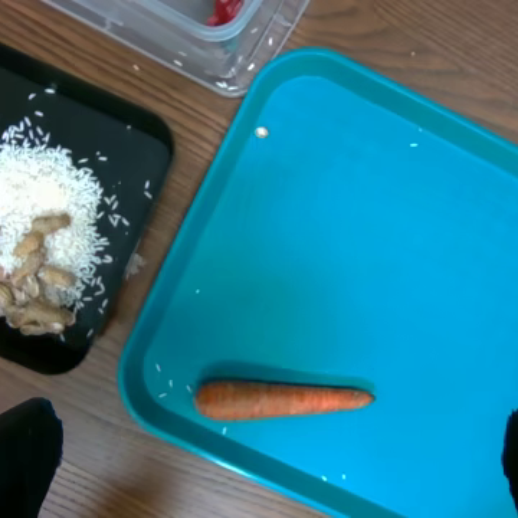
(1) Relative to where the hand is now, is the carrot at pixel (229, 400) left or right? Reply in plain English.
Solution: Should be left.
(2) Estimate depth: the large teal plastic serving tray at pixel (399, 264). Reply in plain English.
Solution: 35.2 cm or so.
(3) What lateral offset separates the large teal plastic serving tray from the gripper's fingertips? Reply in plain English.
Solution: My estimate is 8.7 cm to the right.
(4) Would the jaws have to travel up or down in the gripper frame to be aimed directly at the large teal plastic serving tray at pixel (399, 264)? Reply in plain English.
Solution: Move the gripper down.
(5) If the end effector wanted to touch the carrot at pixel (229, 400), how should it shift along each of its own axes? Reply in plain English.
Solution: Go 3.7 cm to the left, 15.9 cm down and 17.9 cm forward.
